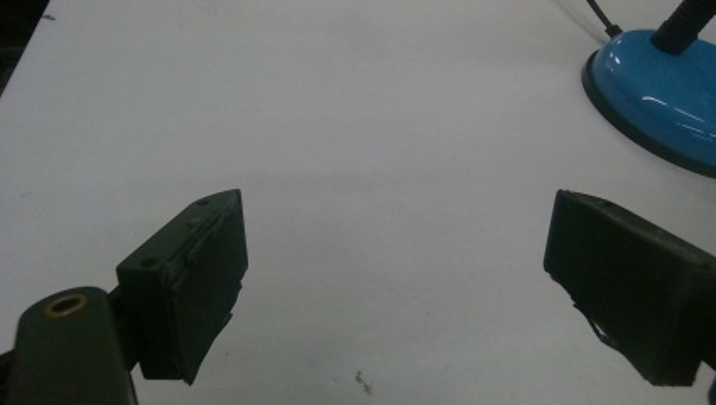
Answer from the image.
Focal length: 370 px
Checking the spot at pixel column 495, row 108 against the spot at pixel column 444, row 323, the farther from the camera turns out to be the spot at pixel column 495, row 108.
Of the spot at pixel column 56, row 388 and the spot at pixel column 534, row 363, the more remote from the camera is the spot at pixel column 534, row 363.
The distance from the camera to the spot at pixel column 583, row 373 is 14.0 centimetres.
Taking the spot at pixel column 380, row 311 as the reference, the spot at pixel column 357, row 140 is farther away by 5.7 centimetres.
